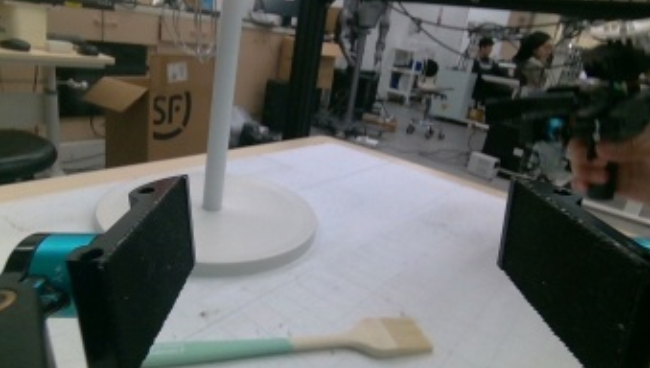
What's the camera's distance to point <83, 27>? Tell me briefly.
229 cm from the camera.
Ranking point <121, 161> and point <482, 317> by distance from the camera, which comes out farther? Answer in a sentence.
My answer is point <121, 161>.
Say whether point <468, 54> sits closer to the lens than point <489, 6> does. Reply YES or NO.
NO
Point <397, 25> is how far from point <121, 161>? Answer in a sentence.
I get 389 cm.
